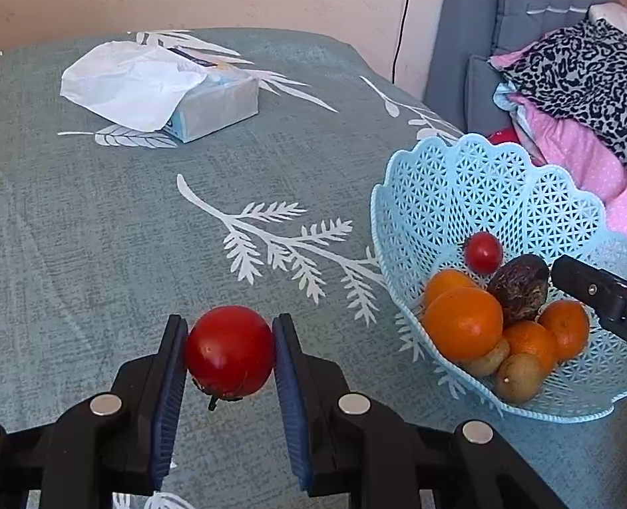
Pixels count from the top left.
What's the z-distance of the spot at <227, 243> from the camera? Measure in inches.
10.0
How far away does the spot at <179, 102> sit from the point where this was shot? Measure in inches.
11.0
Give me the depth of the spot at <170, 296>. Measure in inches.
8.5
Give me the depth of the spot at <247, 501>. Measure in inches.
6.0
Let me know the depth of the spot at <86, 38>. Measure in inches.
15.5
